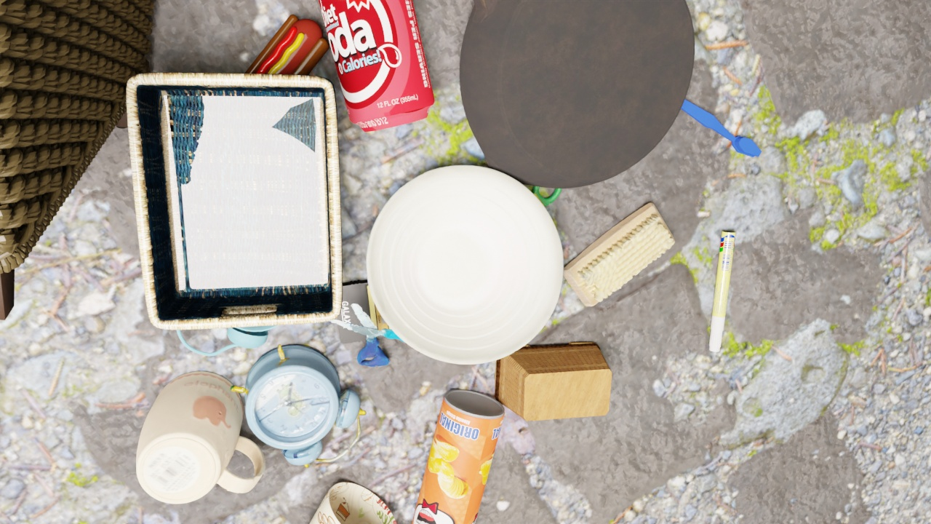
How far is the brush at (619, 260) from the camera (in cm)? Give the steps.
Edges: (574, 291), (663, 219)
True size parallel to the image plane ≈ 11.5 cm
Apparent size = √((663 − 574)² + (291 − 219)²) = 114 px
Focal length ≈ 670 px
Distance from the camera = focal length × true size ÷ apparent size = 670 × 11.5 ÷ 114 = 67.6 cm
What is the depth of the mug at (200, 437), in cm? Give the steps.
Edges: (198, 371), (198, 499)
True size parallel to the image plane ≈ 11.2 cm
Apparent size = 499 − 371 = 128 px
Distance from the camera = focal length × true size ÷ apparent size = 670 × 11.2 ÷ 128 = 58.6 cm
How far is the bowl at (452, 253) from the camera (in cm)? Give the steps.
Edges: (464, 165), (464, 364)
True size parallel to the image plane ≈ 18.2 cm
Apparent size = 364 − 165 = 199 px
Distance from the camera = focal length × true size ÷ apparent size = 670 × 18.2 ÷ 199 = 61.3 cm
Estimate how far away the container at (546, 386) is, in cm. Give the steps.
Edges: (495, 385), (612, 378)
True size parallel to the image plane ≈ 11.8 cm
Apparent size = √((612 − 495)² + (385 − 378)²) = 117 px
Distance from the camera = focal length × true size ÷ apparent size = 670 × 11.8 ÷ 117 = 67.6 cm
